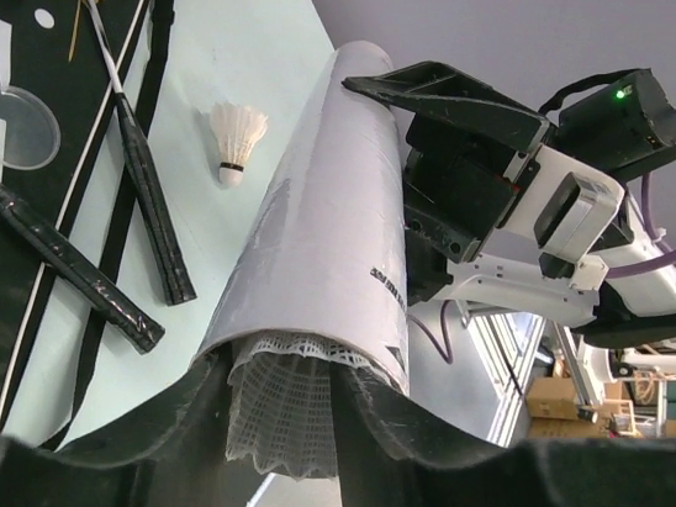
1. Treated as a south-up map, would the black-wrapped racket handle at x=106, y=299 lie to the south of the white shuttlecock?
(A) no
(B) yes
(A) no
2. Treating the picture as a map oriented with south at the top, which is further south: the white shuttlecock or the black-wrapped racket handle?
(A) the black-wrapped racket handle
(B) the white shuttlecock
(B) the white shuttlecock
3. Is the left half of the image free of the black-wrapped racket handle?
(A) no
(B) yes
(A) no
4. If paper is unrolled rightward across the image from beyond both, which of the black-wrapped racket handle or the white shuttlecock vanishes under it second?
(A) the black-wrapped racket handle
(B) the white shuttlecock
(B) the white shuttlecock
